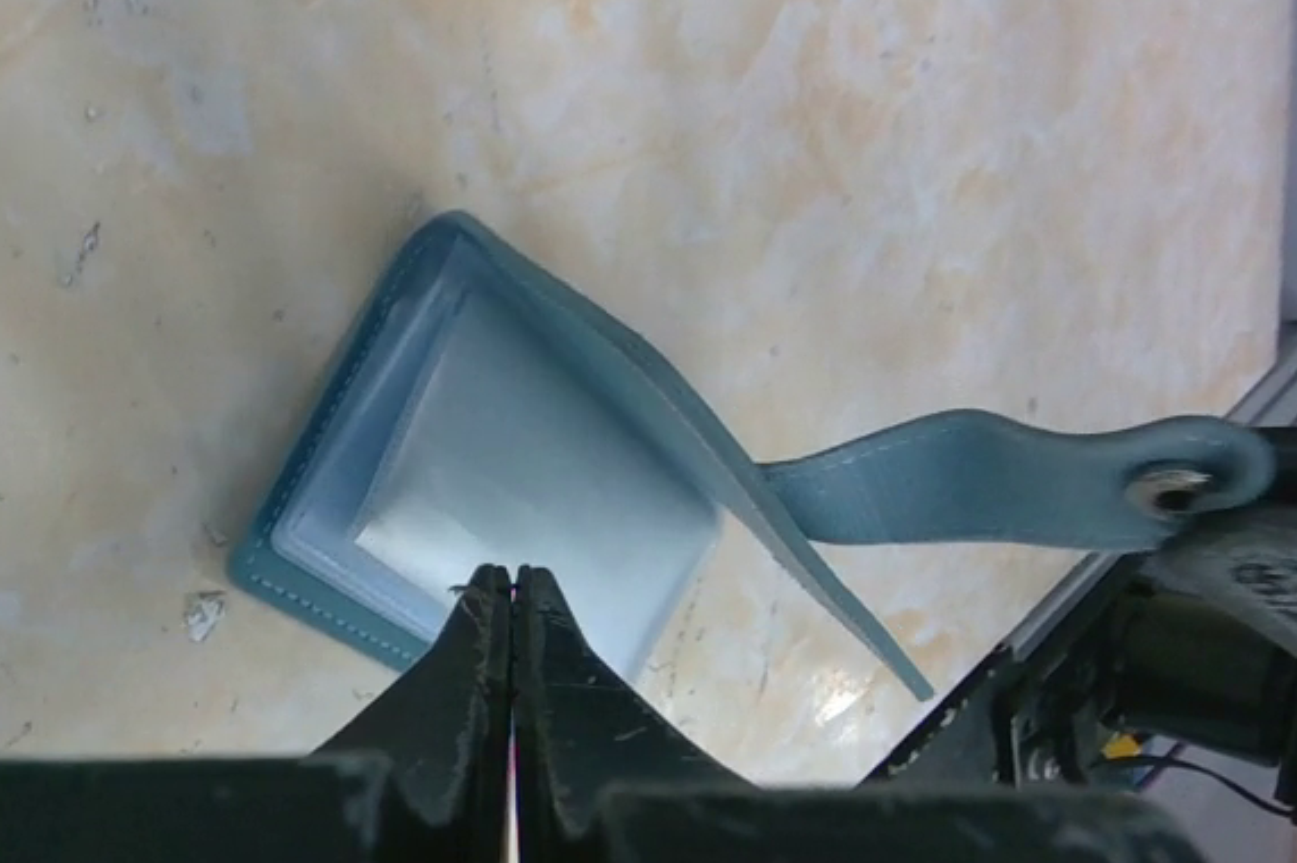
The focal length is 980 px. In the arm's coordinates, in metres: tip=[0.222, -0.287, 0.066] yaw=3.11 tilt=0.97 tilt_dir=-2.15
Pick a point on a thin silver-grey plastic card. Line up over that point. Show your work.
Thin silver-grey plastic card: pixel (512, 455)
Spot straight below the gripper: (373, 551)
Offset right in the picture ≈ 0.031 m
Offset up in the picture ≈ 0.017 m
Picture right, in the arm's axes = (cos(yaw), sin(yaw)) = (cos(3.11), sin(3.11)) = (-1.000, 0.032)
Picture up, in the arm's axes = (-sin(yaw), cos(yaw)) = (-0.032, -1.000)
Move = offset right × picture right + offset up × picture up = 0.031 × (-1.000, 0.032) + 0.017 × (-0.032, -1.000) = (-0.032, -0.016) m
Goal = tip + move = (0.222, -0.287) + (-0.032, -0.016) = (0.190, -0.303) m
Length of the move = √((-0.032)² + (-0.016)²) = 0.036 m
Lined up before the move (within 0.02 m)? 0.036 ≥ 0.02, so no
